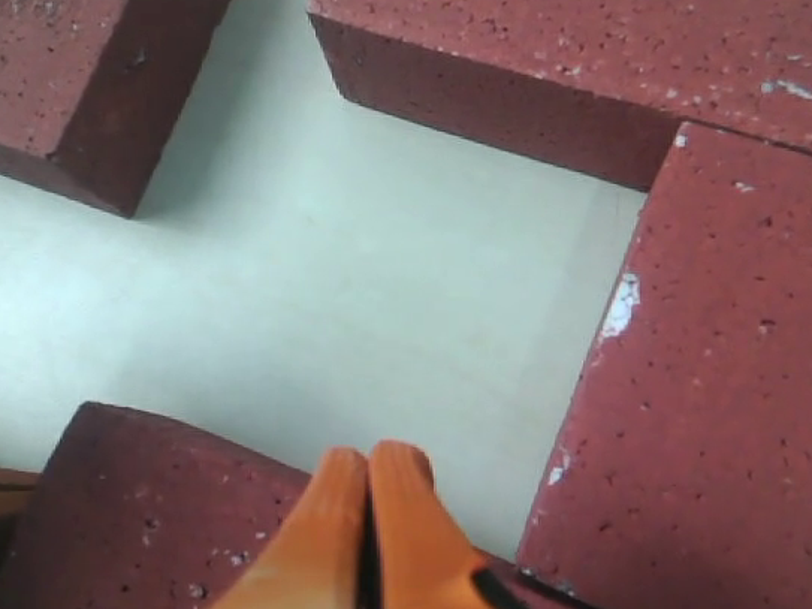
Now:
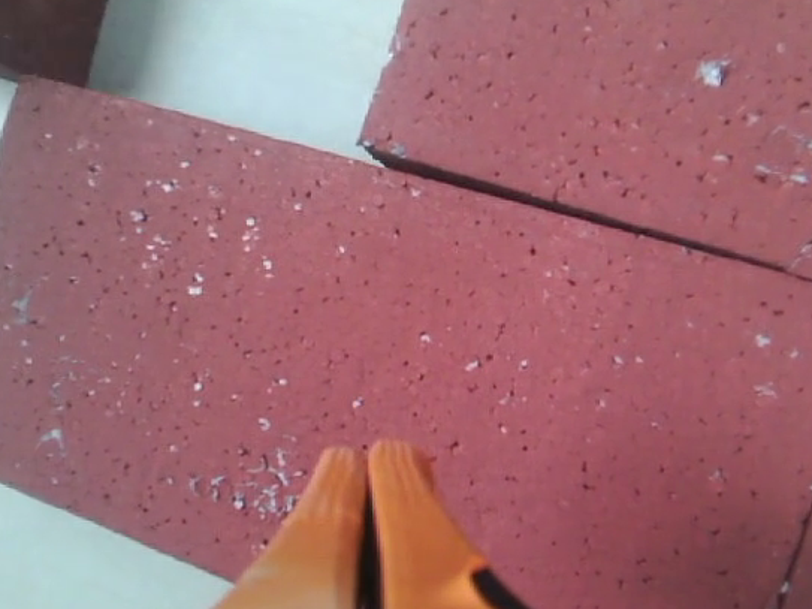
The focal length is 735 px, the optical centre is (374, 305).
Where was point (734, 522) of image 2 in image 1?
out of view
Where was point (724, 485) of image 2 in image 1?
out of view
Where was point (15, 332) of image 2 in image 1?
out of view
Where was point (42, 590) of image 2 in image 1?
out of view
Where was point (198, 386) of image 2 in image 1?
out of view
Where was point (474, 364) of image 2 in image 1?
out of view
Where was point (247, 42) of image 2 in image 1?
[346, 371]
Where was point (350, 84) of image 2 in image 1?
[459, 432]
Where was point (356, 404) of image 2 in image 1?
out of view
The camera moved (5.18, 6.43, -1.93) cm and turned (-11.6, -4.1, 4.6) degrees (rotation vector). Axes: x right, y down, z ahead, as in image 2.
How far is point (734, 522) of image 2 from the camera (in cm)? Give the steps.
Same point in image 1: out of view, so can't triangulate
Estimated depth ≈ 17.0 cm
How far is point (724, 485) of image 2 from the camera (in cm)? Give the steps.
Same point in image 1: out of view, so can't triangulate
Estimated depth ≈ 17.1 cm
